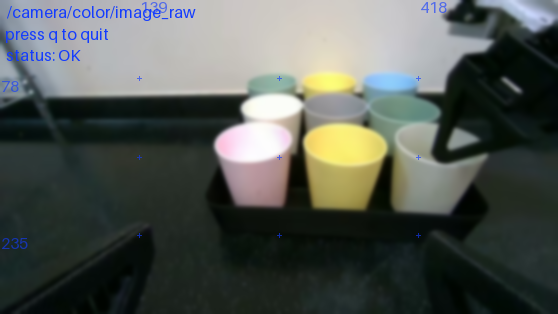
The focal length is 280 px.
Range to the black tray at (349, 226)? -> 0.263 m
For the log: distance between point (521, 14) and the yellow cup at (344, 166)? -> 0.155 m
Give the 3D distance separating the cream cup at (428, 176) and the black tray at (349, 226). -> 0.081 m
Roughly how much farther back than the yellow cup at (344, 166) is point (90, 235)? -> 0.077 m
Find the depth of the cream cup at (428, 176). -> 0.237 m
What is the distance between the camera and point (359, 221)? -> 0.255 m
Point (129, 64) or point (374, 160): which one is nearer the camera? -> point (374, 160)
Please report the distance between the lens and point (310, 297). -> 0.230 m
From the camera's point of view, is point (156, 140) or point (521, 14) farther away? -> point (156, 140)
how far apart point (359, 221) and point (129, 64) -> 0.470 m
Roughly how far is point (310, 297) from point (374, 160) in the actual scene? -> 0.123 m
